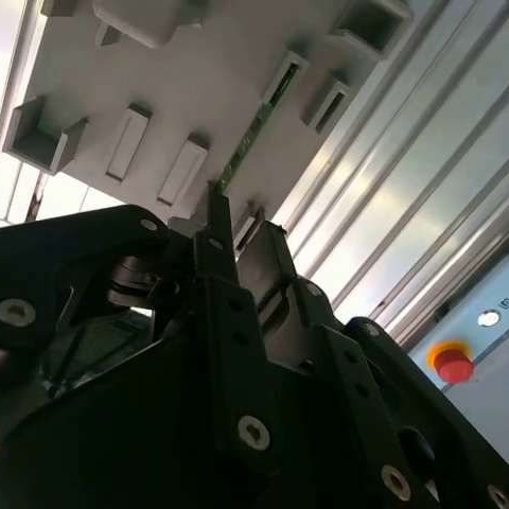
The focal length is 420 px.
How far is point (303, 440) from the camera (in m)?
0.078
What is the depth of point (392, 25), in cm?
24.3
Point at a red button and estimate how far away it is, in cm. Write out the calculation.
Position in the image: (452, 364)
Edge pixels: (445, 350), (462, 382)
Apparent span = √((462 − 445)² + (382 − 350)²) = 36 px
Physical span ≈ 3.0 cm
Depth = focal length × physical span ÷ apparent span = 420 × 3.0 ÷ 36 = 35.0 cm
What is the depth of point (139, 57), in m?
0.283
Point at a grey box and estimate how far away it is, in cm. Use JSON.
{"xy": [182, 90], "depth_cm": 29.3}
